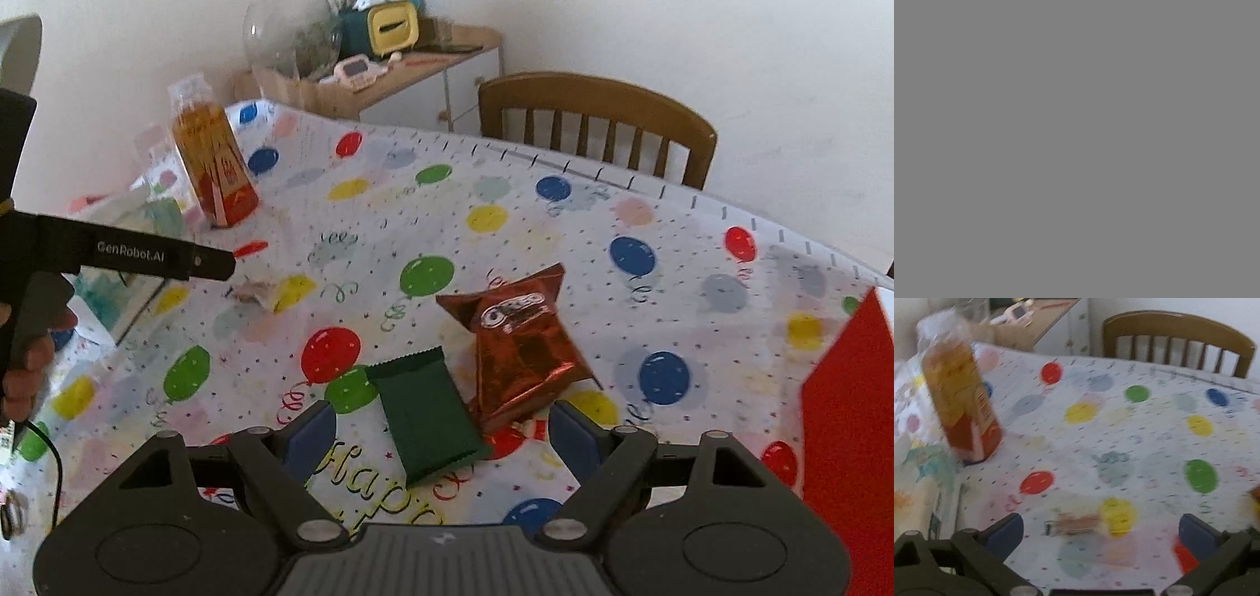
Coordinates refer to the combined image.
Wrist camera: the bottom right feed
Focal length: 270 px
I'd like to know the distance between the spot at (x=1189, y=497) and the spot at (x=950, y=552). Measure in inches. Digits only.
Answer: 9.6
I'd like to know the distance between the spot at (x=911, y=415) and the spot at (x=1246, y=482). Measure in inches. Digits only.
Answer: 15.9
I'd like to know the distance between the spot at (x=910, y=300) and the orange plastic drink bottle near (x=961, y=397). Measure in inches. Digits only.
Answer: 18.8
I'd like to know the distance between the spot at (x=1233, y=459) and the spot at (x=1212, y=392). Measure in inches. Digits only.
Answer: 6.0
